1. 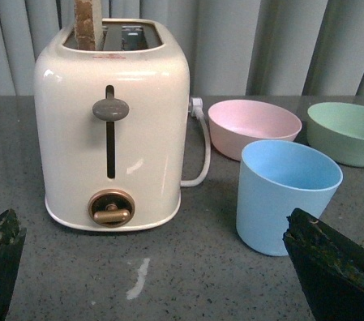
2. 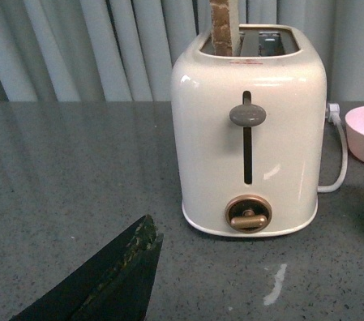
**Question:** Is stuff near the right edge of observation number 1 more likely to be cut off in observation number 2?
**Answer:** yes

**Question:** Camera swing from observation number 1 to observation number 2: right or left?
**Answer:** left

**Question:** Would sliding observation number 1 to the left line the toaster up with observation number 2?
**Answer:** no

